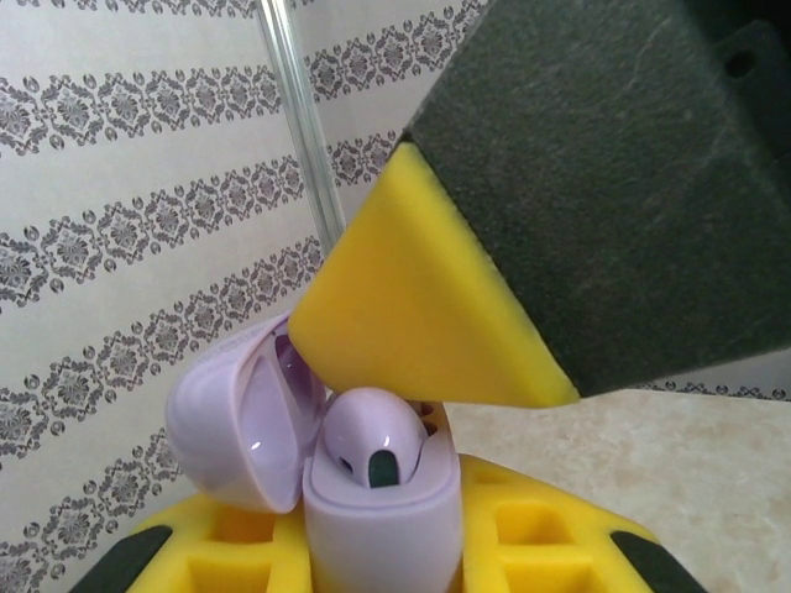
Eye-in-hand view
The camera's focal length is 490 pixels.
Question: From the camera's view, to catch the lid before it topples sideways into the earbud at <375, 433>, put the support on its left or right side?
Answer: right

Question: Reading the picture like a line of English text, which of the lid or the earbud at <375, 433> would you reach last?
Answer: the earbud

